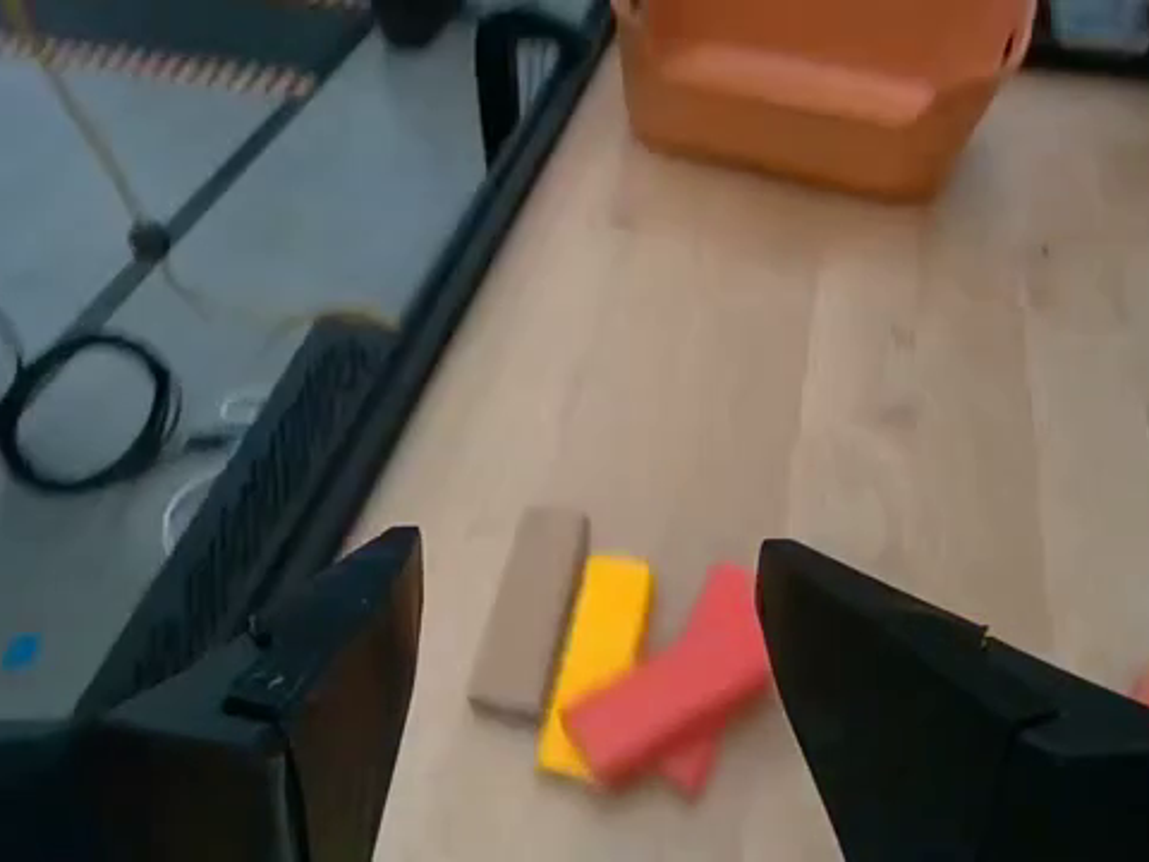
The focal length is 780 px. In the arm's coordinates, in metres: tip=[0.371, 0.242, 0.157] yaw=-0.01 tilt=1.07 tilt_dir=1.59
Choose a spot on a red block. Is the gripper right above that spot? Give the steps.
Red block: pixel (664, 709)
Spot straight below the gripper: (609, 855)
Gap right in the picture ≈ 0.018 m
Gap up in the picture ≈ 0.031 m
Picture right, in the arm's axes = (cos(yaw), sin(yaw)) = (cos(-0.01), sin(-0.01)) = (1.000, -0.010)
Picture up, in the arm's axes = (-sin(yaw), cos(yaw)) = (0.010, 1.000)
Move = gap right × picture right + gap up × picture up = 0.018 × (1.000, -0.010) + 0.031 × (0.010, 1.000) = (0.018, 0.031) m
Target = tip + move = (0.371, 0.242) + (0.018, 0.031) = (0.389, 0.273) m
Length of the move = √(0.018² + 0.031²) = 0.036 m
Lined up (within 0.02 m)? 0.036 ≥ 0.02, so no
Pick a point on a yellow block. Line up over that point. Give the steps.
Yellow block: pixel (606, 635)
Spot straight below the gripper: (609, 855)
Gap right in the picture ≈ 0.002 m
Gap up in the picture ≈ 0.062 m
Picture right, in the arm's axes = (cos(yaw), sin(yaw)) = (cos(-0.01), sin(-0.01)) = (1.000, -0.010)
Picture up, in the arm's axes = (-sin(yaw), cos(yaw)) = (0.010, 1.000)
Move = gap right × picture right + gap up × picture up = 0.002 × (1.000, -0.010) + 0.062 × (0.010, 1.000) = (0.003, 0.062) m
Target = tip + move = (0.371, 0.242) + (0.003, 0.062) = (0.374, 0.304) m
Length of the move = √(0.003² + 0.062²) = 0.062 m
Lined up already (within 0.02 m)? 0.062 ≥ 0.02, so no
